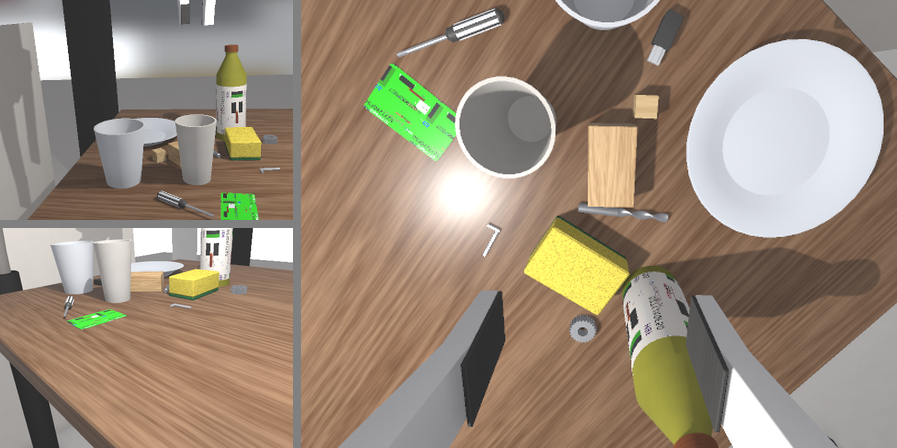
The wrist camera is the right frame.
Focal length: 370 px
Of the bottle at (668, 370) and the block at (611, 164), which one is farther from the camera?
The block

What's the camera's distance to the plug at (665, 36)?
0.336 m

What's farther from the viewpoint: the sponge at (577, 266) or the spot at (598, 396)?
The spot at (598, 396)

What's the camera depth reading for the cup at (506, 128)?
0.360 m

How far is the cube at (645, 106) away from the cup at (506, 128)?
0.136 m

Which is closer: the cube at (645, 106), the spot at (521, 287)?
The cube at (645, 106)

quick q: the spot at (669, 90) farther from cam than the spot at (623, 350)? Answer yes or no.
No

